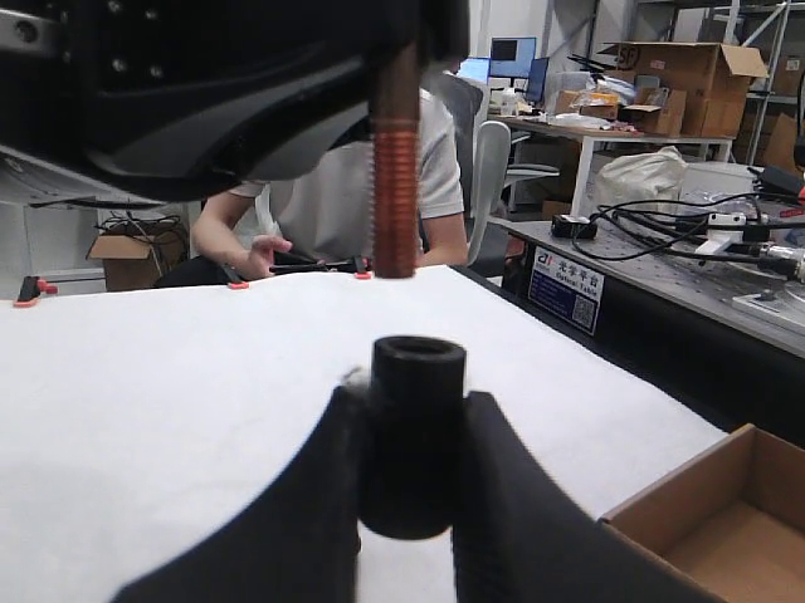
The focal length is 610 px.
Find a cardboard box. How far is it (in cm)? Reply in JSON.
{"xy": [705, 526], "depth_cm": 34.2}
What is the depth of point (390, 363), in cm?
10.8
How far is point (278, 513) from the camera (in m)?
0.076
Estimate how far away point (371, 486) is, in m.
0.108
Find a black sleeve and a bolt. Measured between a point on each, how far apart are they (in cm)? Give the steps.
Black sleeve: pixel (411, 429), depth ≈ 10.7 cm
Bolt: pixel (396, 190), depth ≈ 10.8 cm
Offset in the image plane ≈ 4.2 cm
Depth offset = 10.8 - 10.7 = 0.1 cm
Total distance = sqrt(offset in the image plane^2 + depth offset^2) = sqrt(4.2^2 + 0.1^2) = 4.2 cm
